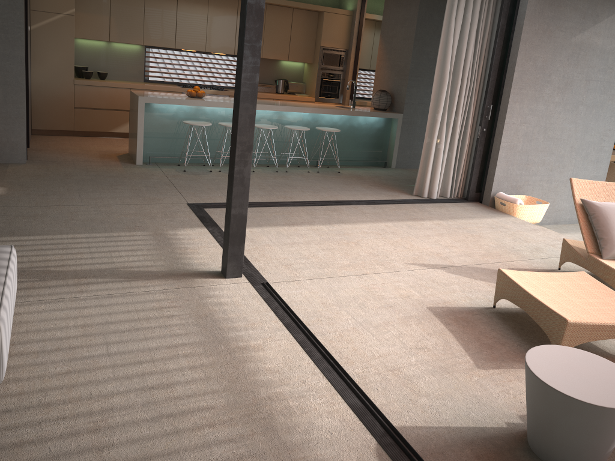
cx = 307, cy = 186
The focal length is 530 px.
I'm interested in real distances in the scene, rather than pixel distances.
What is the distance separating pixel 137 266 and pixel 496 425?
2.55 meters

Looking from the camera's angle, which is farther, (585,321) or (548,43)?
(548,43)

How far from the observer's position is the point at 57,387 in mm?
2420

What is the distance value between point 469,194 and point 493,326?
3.67 m

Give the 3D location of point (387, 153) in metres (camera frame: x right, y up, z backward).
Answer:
(1.33, 0.54, -8.85)

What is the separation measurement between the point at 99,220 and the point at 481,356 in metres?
3.34

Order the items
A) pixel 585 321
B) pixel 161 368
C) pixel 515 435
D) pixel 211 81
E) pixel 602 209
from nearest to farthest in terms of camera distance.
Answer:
pixel 515 435 → pixel 161 368 → pixel 585 321 → pixel 602 209 → pixel 211 81

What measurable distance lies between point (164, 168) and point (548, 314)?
16.8 ft

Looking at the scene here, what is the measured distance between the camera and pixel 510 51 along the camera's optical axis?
657 cm

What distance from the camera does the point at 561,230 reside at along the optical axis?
23.9 ft

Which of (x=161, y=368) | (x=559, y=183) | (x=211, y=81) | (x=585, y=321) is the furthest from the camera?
(x=211, y=81)

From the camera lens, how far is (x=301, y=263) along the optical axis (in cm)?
426

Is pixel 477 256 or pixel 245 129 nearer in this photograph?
pixel 245 129

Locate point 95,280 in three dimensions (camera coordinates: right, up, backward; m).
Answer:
(-1.41, -0.63, -3.54)

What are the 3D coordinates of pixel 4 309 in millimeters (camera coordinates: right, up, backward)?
(-1317, -537, -2308)

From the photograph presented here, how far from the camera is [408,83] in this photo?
334 inches

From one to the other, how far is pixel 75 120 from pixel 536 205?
272 inches

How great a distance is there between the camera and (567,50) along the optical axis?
6.81 metres

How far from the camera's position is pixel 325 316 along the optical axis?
3.43 m

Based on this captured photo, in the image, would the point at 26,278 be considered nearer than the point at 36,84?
Yes

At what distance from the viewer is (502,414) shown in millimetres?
2611

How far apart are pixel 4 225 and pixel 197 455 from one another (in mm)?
3115

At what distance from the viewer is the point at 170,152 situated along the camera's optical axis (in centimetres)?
731
